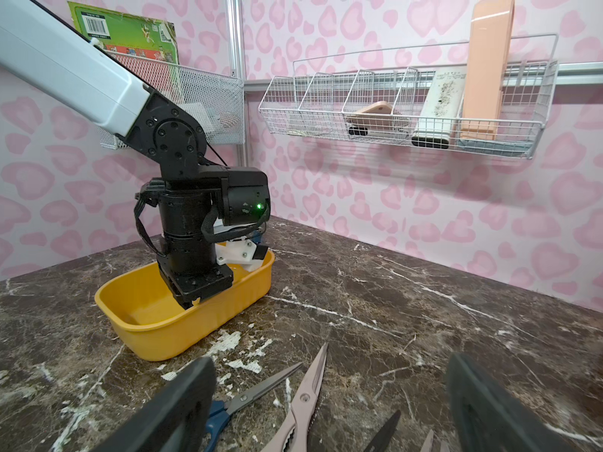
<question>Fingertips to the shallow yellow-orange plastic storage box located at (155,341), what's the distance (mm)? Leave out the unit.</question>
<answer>314</answer>
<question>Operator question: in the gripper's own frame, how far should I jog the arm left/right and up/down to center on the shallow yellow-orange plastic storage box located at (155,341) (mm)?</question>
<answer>left by 213, then down by 170</answer>
